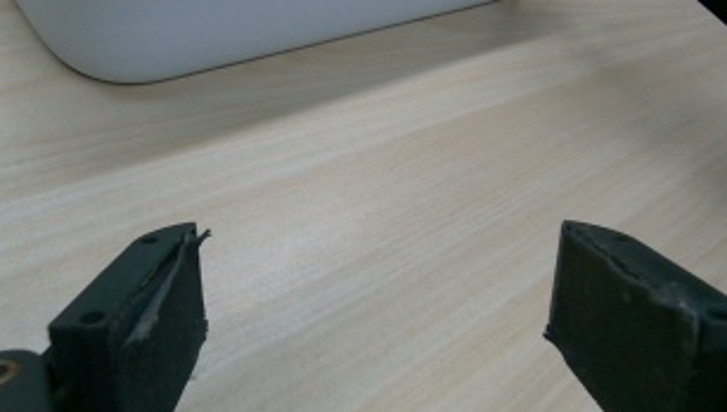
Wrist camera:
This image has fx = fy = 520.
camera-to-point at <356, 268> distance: 179 millimetres
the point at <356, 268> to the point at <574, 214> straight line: 121 millimetres
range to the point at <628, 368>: 79 millimetres
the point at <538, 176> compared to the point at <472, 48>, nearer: the point at <538, 176>
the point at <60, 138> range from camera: 161 millimetres
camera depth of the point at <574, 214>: 244 millimetres
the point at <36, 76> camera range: 171 millimetres
